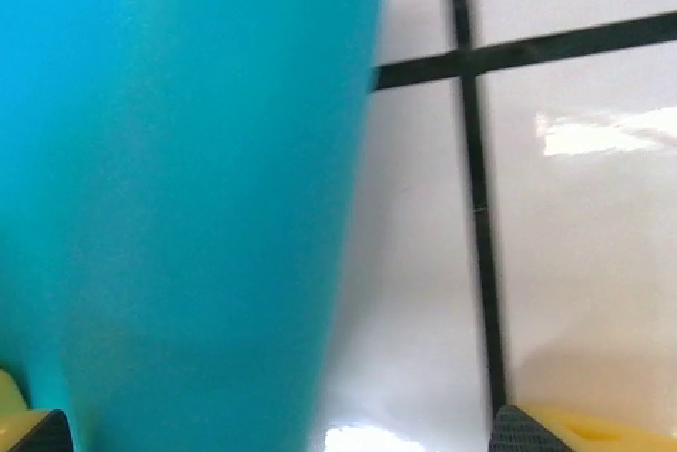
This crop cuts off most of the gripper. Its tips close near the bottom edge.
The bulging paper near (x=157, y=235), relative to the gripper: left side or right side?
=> left
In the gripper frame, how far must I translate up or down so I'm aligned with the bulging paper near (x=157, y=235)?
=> 1.3 in up
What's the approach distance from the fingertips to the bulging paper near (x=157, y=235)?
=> about 0.4 in
